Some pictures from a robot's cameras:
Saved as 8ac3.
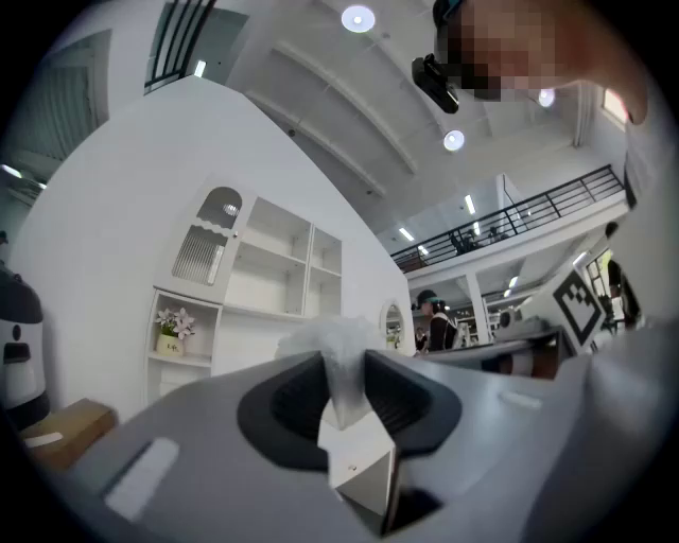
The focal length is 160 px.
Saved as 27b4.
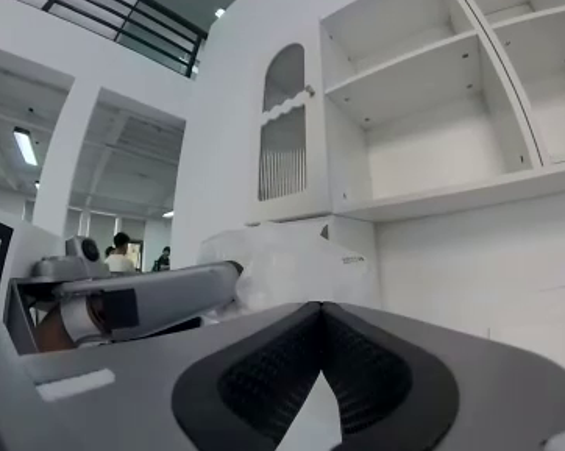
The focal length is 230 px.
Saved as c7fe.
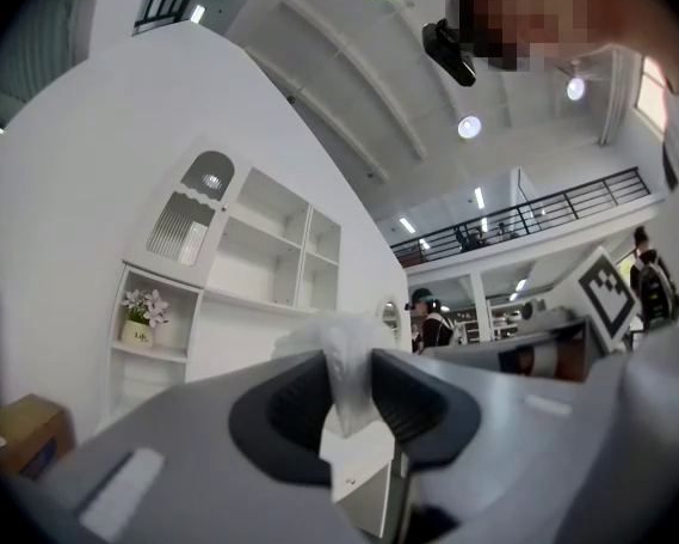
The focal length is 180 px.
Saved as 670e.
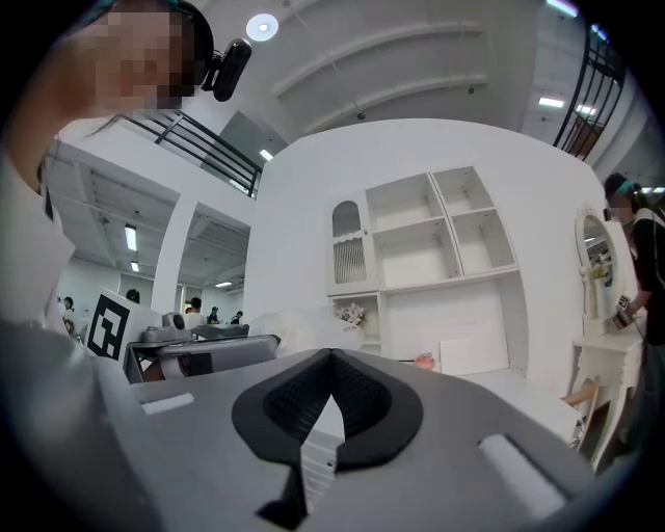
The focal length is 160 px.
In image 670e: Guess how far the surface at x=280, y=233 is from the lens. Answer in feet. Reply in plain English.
The distance between the lens and the surface at x=280, y=233 is 5.4 ft.
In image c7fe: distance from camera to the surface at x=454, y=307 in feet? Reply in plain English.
Measured from the camera, the surface at x=454, y=307 is 20.1 ft away.
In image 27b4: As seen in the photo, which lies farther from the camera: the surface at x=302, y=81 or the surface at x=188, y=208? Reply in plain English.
Given the surface at x=302, y=81 and the surface at x=188, y=208, the farther one from the lens is the surface at x=188, y=208.
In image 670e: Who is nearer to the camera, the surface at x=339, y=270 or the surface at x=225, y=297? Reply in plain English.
From the camera's viewpoint, the closer of the surface at x=339, y=270 and the surface at x=225, y=297 is the surface at x=339, y=270.
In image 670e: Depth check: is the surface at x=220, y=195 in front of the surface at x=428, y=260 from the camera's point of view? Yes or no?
No.
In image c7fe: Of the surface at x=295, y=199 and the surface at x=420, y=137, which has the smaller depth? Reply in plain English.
Depth-wise, of the surface at x=295, y=199 and the surface at x=420, y=137, the nearer is the surface at x=295, y=199.
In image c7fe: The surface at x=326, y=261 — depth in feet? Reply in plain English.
The range from the camera to the surface at x=326, y=261 is 3.6 ft.
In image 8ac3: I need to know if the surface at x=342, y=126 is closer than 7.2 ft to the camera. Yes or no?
No.
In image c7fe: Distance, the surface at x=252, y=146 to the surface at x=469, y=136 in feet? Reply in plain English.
The actual distance between the surface at x=252, y=146 and the surface at x=469, y=136 is close to 15.3 ft.
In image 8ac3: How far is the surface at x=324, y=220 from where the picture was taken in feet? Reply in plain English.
Seen from the camera, the surface at x=324, y=220 lies at a depth of 5.3 ft.
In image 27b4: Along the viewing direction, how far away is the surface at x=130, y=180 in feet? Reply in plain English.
The estimated depth of the surface at x=130, y=180 from the camera is 12.9 ft.
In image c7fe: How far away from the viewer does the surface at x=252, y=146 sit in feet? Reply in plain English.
Seen from the camera, the surface at x=252, y=146 lies at a depth of 3.5 ft.
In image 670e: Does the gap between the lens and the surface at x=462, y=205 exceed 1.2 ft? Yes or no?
Yes.
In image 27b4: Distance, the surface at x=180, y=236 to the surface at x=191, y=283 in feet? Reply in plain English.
Measured point to point, the surface at x=180, y=236 and the surface at x=191, y=283 are 5.6 ft apart.
